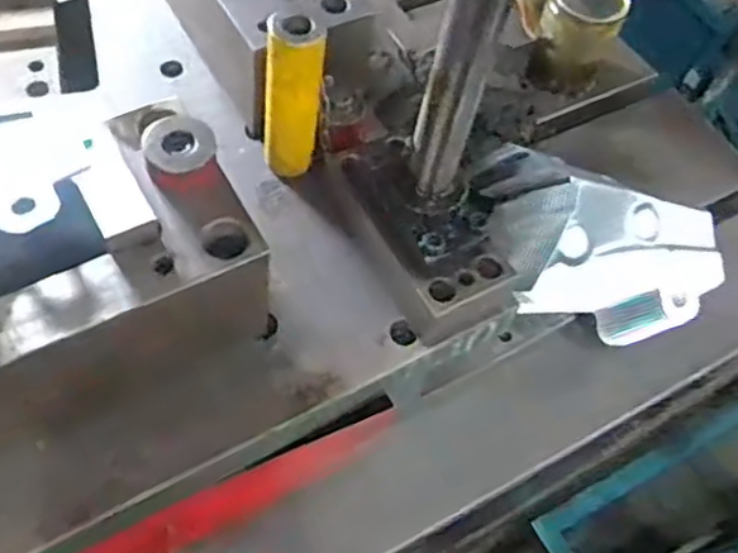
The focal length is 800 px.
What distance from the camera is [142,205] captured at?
18.30 inches

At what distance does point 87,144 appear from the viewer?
0.483m

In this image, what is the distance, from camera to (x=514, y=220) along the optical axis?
669 millimetres

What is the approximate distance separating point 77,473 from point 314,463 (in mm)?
170

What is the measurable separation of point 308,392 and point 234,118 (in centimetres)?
25.3

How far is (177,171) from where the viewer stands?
480mm

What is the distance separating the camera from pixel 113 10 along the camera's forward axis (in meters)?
0.703

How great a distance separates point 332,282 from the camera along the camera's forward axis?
1.920 feet

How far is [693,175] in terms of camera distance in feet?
2.891

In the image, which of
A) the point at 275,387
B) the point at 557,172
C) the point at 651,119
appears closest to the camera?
the point at 275,387

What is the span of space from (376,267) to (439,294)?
0.072 metres

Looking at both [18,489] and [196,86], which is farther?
[196,86]

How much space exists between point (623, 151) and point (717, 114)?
1.151 m

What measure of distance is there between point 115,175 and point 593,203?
1.232 feet

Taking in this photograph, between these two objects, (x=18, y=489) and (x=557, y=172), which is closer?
(x=18, y=489)

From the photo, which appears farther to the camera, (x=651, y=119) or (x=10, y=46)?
(x=651, y=119)

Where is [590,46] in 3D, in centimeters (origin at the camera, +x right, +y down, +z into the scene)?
(23.1, -24.1, 83.2)

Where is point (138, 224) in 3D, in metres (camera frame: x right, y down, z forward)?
(-0.134, -0.030, 0.458)

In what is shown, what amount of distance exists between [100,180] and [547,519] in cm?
83.7

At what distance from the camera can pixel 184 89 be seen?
67.2 centimetres

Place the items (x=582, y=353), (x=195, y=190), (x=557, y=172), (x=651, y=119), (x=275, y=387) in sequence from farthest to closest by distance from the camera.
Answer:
(x=651, y=119) > (x=582, y=353) > (x=557, y=172) > (x=275, y=387) > (x=195, y=190)

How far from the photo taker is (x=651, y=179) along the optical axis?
0.899 meters

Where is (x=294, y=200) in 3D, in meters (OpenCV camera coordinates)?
(-0.058, -0.059, 0.616)
